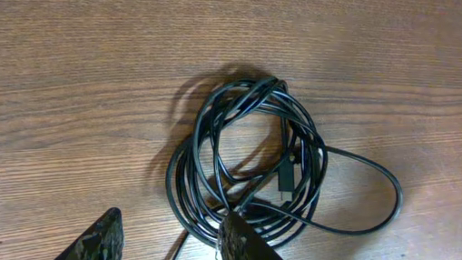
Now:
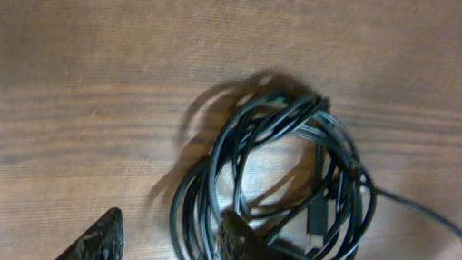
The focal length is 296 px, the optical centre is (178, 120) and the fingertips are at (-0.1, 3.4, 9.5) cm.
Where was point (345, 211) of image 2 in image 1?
[307, 169]
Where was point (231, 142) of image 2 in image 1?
[208, 121]
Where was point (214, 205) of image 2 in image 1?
[201, 175]
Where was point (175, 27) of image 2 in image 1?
[157, 36]
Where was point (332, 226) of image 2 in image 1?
[299, 183]
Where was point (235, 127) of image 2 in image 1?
[210, 109]
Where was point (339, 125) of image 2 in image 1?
[295, 102]
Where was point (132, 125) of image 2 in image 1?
[130, 113]
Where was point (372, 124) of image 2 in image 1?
[326, 100]
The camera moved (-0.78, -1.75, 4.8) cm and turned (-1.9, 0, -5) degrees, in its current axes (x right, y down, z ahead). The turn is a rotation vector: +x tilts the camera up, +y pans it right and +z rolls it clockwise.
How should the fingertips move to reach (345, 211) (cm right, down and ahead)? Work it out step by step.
Match in image 1: (307, 169)
Lens distortion: small
Corrected for the turn = (307, 169) rotated by (1.9, 0, 5) degrees = (302, 170)
Parallax in x = 302 - 345 = -43 px
Pixels from centre = 302 - 178 = 124 px
Depth = (focal length · move right - pixels from centre · move ahead) / parallax = (296 · (-0.78) - 124 · 4.8) / (-43) = (-230.88 - 595.2) / (-43) = -826.08 / (-43) = 19.2 cm
Right of the camera ≈ 11.0 cm
Down from the camera ≈ 6.0 cm
From the fingertips = (right, down, depth) - fingertips = (11.0, 6.0, 19.2) - (-0.1, 3.4, 9.5) = (11.1, 2.6, 9.7) cm
Between the fingers? no
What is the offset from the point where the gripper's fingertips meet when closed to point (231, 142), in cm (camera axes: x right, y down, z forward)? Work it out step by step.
Match in image 1: (208, 121)
Lens distortion: small
Corrected for the turn = (208, 121) rotated by (1.9, 0, 5) degrees = (208, 114)
Parallax in y = 114 - 142 = -28 px
Pixels from centre = 114 - 120 = -6 px
Depth = (focal length · move down - pixels from centre · move ahead) / parallax = (296 · (-1.75) - (-6) · 4.8) / (-28) = (-518 - (-28.8)) / (-28) = -489.2 / (-28) = 17.5 cm
Right of the camera = (x - centre x) · depth / focal length = (231 - 178) · 17.5 / 296 = 3.1 cm
Down from the camera = (y - centre y) · depth / focal length = (142 - 120) · 17.5 / 296 = 1.3 cm
From the fingertips = (right, down, depth) - fingertips = (3.1, 1.3, 17.5) - (-0.1, 3.4, 9.5) = (3.2, -2.1, 8.0) cm
Between the fingers? no
